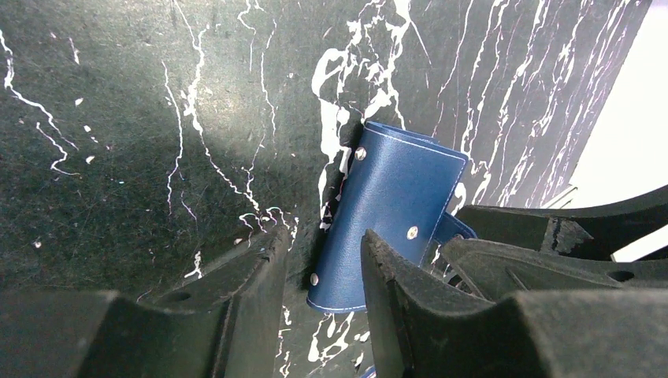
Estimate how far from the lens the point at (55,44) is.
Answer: About 8.4cm.
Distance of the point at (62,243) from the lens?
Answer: About 10.3cm.
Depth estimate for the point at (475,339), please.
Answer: About 4.2cm.
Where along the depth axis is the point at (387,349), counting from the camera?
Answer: About 8.1cm.
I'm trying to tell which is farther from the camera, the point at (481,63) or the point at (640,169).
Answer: The point at (640,169).
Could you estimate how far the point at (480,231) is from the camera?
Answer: About 22.7cm.
